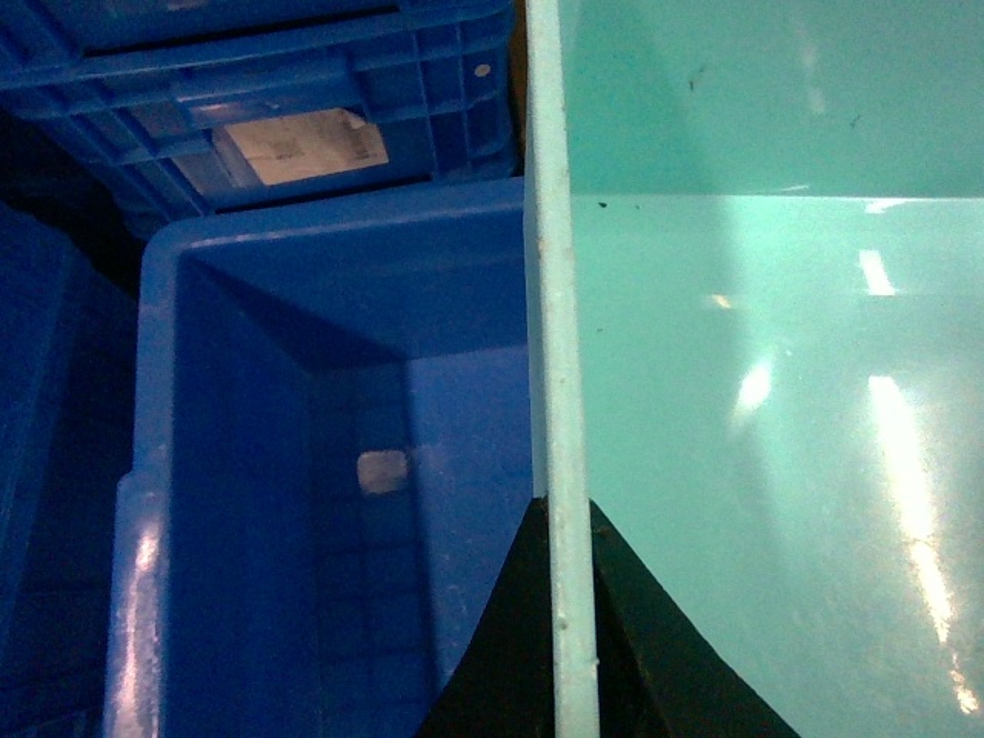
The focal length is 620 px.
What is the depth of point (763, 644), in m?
0.151
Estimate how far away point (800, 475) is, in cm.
16.2
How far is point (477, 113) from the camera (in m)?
0.452
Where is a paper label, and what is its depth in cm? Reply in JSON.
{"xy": [326, 142], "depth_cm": 43.4}
